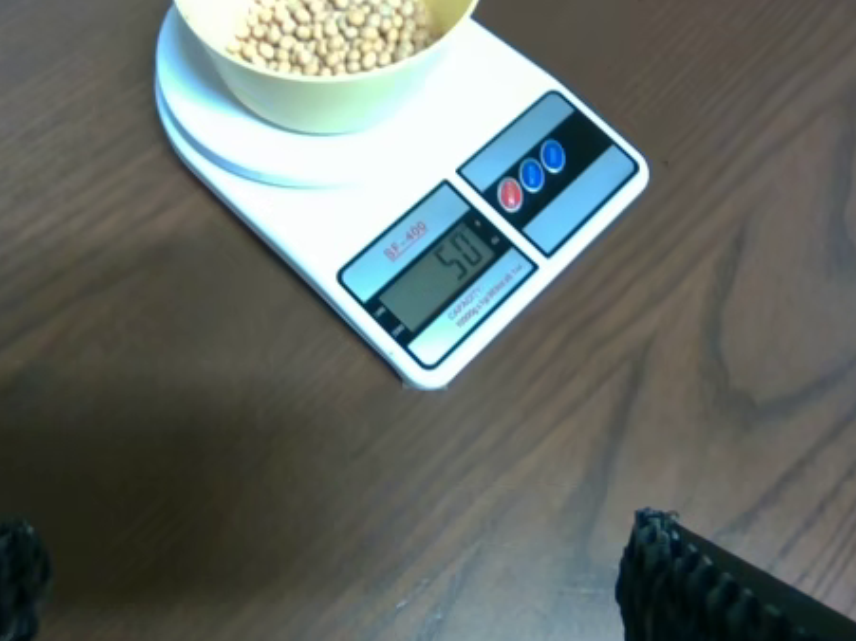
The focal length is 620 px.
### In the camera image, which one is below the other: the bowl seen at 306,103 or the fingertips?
The fingertips

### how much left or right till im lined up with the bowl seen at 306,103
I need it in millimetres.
Left 11 mm

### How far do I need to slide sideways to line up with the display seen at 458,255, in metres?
Right 0.050 m

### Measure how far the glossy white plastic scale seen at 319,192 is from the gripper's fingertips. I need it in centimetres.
19.0 cm

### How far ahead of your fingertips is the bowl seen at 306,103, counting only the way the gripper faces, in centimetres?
16.8 cm

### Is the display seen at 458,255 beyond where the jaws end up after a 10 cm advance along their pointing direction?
Yes

